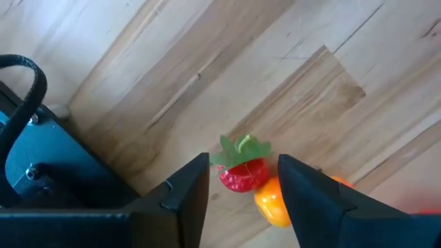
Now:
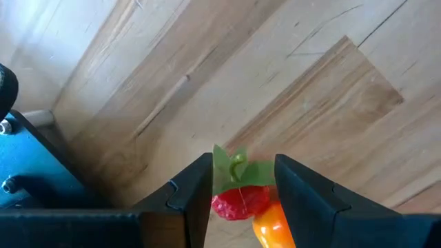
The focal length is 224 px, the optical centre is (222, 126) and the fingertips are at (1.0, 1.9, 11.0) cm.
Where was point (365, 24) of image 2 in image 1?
[338, 36]
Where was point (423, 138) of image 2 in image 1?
[380, 123]
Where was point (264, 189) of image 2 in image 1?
[264, 165]
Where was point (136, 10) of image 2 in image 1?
[156, 18]
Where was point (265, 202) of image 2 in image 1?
[265, 176]
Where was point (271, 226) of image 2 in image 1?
[270, 196]
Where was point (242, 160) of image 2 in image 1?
[250, 139]
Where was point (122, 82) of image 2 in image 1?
[140, 78]
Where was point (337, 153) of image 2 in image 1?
[319, 137]
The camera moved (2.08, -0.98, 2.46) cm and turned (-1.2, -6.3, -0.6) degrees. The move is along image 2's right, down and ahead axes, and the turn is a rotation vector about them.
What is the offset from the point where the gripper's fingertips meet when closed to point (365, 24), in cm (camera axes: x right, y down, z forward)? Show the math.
Same point in image 1: (338, 36)
Lens distortion: small
Corrected for the turn = (338, 36) rotated by (1.2, 6.3, 0.6) degrees = (374, 26)
Shift in x = 374 - 365 = 9 px, too small to triangulate
Depth by eye: about 10.4 cm
Right of the camera: about 6.8 cm
Down from the camera: about -4.8 cm
Offset = (right, down, depth) - fingertips = (6.8, -4.8, 10.4) - (1.0, 1.9, 11.0) = (5.8, -6.7, -0.6) cm
Between the fingers? no
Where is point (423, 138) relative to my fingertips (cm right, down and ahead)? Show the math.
Same point in image 1: (380, 123)
Lens distortion: small
Corrected for the turn = (380, 123) rotated by (1.2, 6.3, 0.6) degrees = (420, 120)
Shift in y = 120 - 138 = -18 px
Pixels from centre = 120 - 126 = -6 px
Depth = (focal length * move down - pixels from centre * move ahead) / shift = (224 * (-0.98) - (-6) * 2.46) / (-18) = (-219.52 - (-14.76)) / (-18) = -204.76 / (-18) = 11.4 cm
Right of the camera: about 10.4 cm
Down from the camera: about 0.6 cm
Offset = (right, down, depth) - fingertips = (10.4, 0.6, 11.4) - (1.0, 1.9, 11.0) = (9.4, -1.3, 0.4) cm
Between the fingers? no
